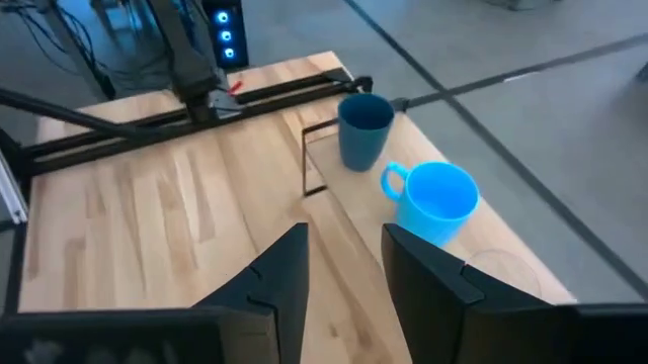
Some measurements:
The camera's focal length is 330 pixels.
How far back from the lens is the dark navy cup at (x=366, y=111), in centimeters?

49.4cm.

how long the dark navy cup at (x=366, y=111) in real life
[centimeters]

11.2cm.

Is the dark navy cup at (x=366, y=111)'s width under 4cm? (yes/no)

No.

